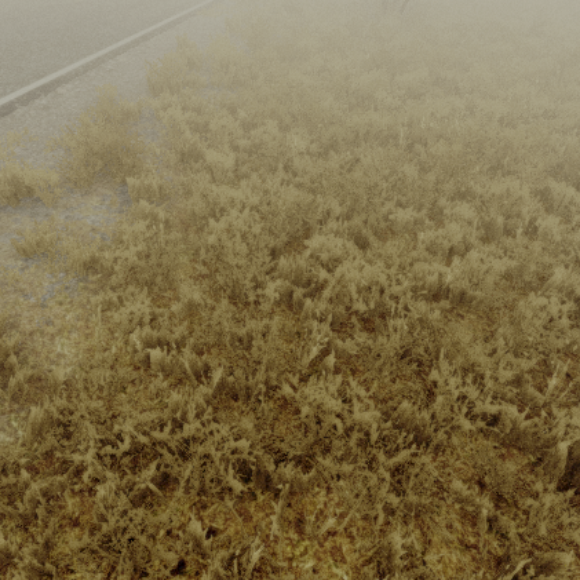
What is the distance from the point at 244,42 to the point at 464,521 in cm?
1098

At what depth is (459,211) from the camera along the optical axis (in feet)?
18.3

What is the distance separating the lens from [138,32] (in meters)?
10.9

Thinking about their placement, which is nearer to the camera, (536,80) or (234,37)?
(536,80)

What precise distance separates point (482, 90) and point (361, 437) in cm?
841

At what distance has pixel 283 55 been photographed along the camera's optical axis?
977 centimetres

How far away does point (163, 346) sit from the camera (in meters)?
4.01

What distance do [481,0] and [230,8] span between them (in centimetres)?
1009

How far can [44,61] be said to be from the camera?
858 centimetres

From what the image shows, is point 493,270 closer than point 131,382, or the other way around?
point 131,382

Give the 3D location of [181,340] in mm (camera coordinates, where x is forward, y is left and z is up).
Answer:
(4009, 1003, -443)

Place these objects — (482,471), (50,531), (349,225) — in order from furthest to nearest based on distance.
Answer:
1. (349,225)
2. (482,471)
3. (50,531)

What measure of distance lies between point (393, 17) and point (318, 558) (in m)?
14.1

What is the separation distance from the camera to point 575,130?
7562 mm

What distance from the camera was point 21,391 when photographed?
11.5 ft

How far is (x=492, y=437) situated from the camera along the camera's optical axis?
3737 millimetres

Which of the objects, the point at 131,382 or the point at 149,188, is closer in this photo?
the point at 131,382

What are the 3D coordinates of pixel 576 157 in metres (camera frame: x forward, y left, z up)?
(6.36, -3.98, 1.89)

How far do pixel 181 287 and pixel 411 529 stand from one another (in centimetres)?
274

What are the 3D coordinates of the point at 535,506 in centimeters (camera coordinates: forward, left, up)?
(302, -148, -130)

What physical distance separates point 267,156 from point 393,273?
291 cm

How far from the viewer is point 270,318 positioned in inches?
173

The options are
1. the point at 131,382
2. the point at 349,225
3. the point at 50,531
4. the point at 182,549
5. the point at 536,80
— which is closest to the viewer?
the point at 50,531
